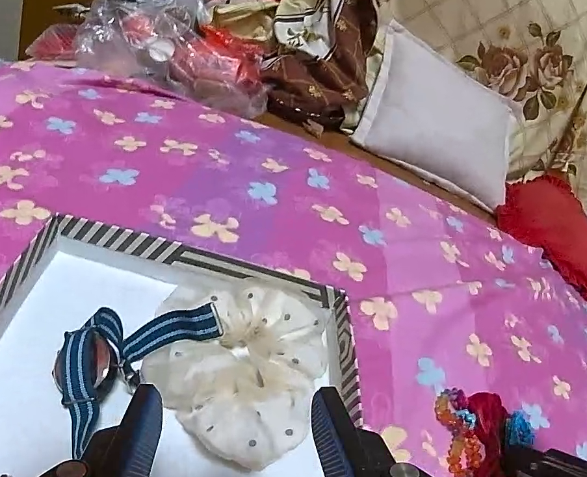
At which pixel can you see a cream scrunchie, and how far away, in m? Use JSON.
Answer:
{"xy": [247, 370], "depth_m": 0.219}

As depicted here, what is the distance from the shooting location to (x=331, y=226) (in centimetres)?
45.1

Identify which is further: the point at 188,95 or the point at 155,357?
the point at 188,95

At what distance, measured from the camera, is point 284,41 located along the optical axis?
2.642 ft

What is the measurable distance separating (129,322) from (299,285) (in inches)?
4.88

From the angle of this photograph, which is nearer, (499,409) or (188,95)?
(499,409)

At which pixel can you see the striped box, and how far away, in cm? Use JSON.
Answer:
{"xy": [344, 345], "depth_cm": 26.5}

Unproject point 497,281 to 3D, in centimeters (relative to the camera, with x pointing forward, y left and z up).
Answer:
(51.2, -29.0, -4.9)

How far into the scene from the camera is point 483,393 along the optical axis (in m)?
0.31

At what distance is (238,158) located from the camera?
513 millimetres

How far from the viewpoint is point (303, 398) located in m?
0.21

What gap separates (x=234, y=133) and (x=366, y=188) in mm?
209

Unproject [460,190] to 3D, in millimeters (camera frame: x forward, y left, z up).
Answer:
(867, -386, 120)

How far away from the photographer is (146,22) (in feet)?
2.39

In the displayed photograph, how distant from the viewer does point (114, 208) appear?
0.34m

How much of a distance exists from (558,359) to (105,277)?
1.771 feet

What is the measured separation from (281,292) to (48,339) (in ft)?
0.52

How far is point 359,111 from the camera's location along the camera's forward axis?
0.86 metres

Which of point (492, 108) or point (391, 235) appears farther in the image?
point (492, 108)
